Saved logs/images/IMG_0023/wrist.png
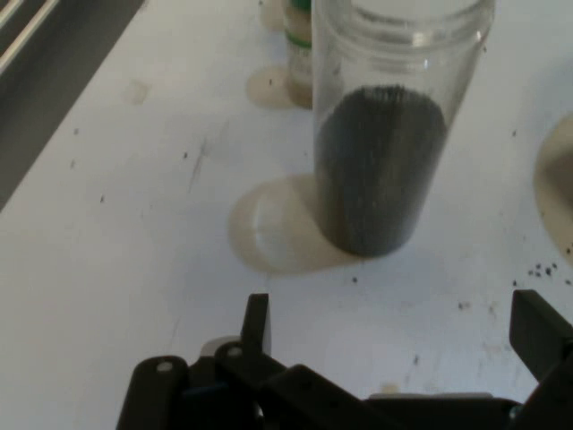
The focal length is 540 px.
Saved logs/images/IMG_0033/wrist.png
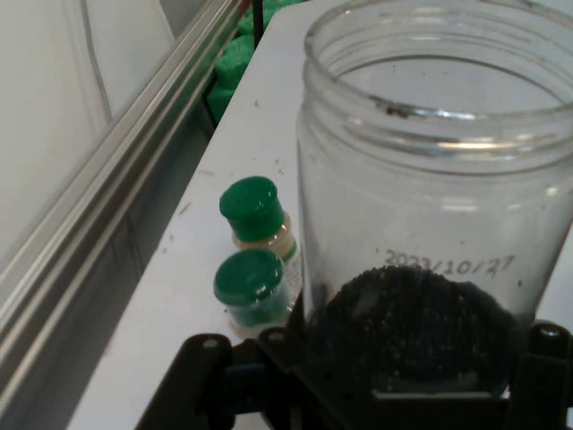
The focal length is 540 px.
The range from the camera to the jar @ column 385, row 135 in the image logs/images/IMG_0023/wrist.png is 22.1 centimetres.
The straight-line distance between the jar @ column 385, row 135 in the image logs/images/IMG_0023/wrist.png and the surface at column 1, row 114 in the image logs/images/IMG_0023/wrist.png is 33.7 centimetres.
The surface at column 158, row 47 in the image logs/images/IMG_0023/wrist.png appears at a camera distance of 41.6 centimetres.
